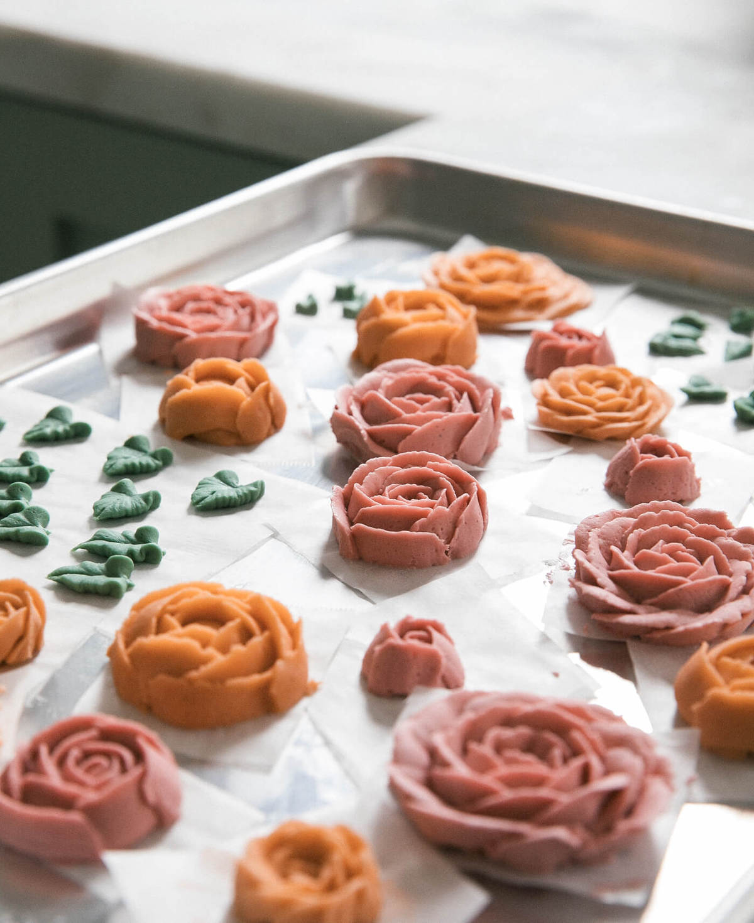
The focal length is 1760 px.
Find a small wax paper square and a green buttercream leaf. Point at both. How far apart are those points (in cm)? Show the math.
Small wax paper square: pixel (476, 649), depth ≈ 55.2 cm
Green buttercream leaf: pixel (125, 545), depth ≈ 59.3 cm
Difference in the image plane ≈ 12.0 cm
Depth difference = 59.3 - 55.2 = 4.1 cm
Distance = √(difference in the image plane² + depth difference²) = √(12.0² + 4.1²) = 12.7 cm
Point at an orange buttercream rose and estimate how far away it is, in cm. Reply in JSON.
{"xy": [209, 656], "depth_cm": 51.5}
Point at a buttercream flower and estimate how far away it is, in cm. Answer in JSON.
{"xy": [526, 779], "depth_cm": 46.8}
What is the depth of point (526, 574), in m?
0.596
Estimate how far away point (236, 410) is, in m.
0.667
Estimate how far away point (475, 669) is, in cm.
54.3
